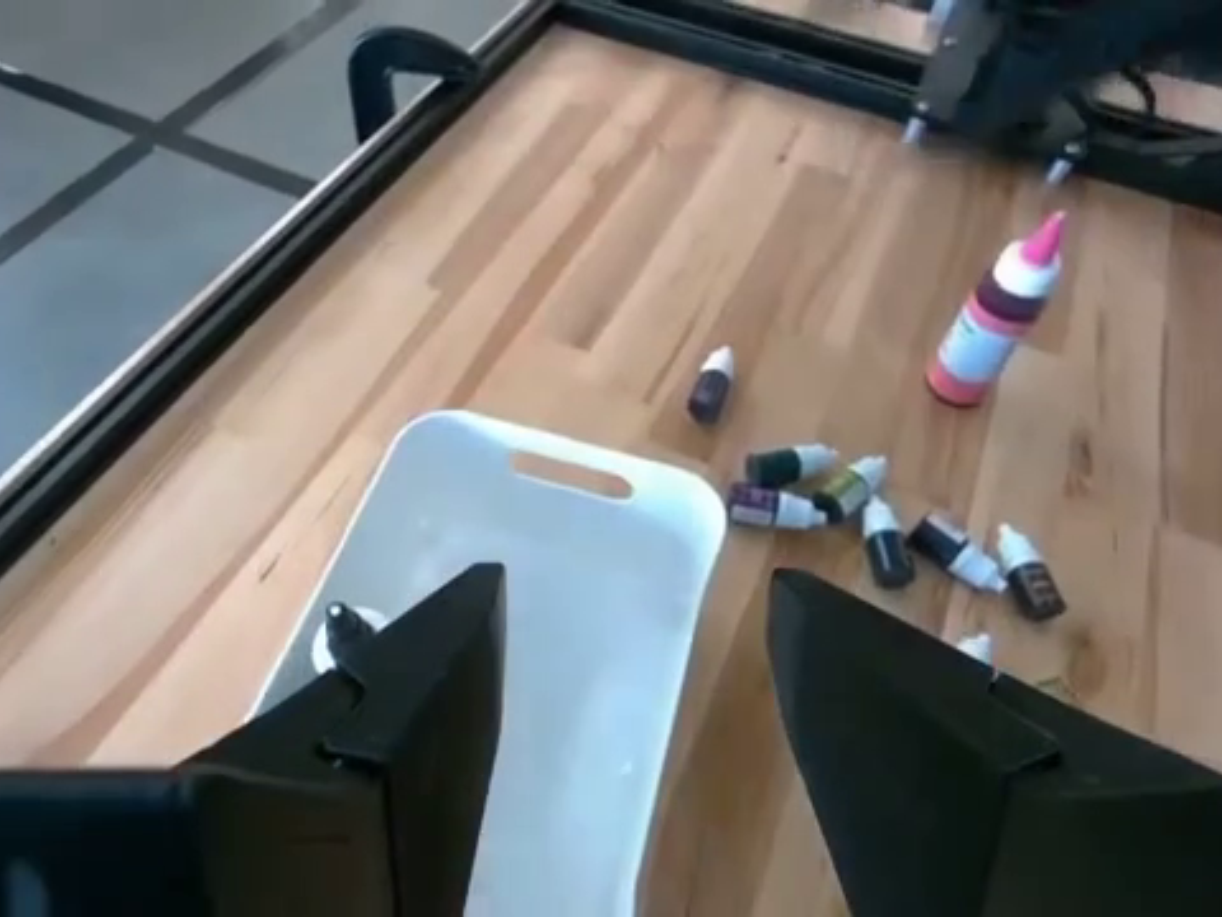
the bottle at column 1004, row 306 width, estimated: 32mm
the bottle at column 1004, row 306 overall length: 115mm
